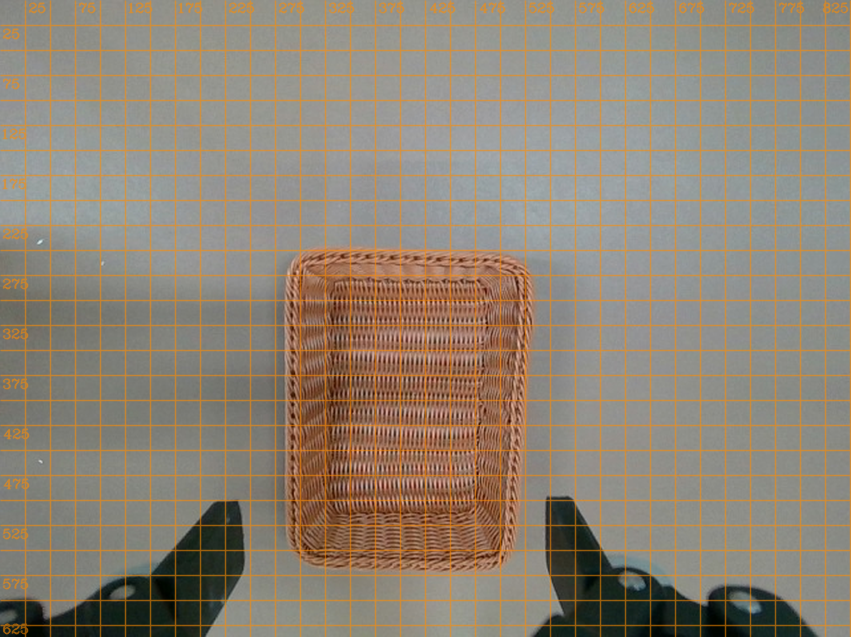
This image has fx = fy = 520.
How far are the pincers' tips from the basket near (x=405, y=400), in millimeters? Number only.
409
